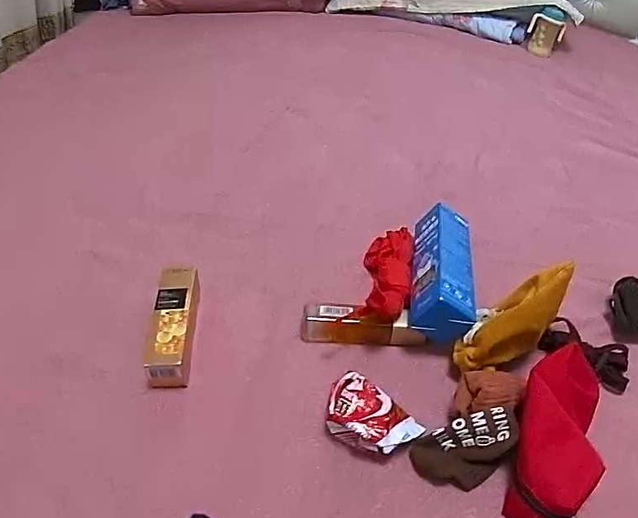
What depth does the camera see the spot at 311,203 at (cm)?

65.4 cm.

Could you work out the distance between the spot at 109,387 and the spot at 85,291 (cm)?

14.5 cm.

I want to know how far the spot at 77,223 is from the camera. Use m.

0.636 m.

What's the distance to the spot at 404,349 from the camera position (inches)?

19.0 in.

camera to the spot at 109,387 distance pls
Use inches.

17.7 in.

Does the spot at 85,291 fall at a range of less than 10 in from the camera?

No.

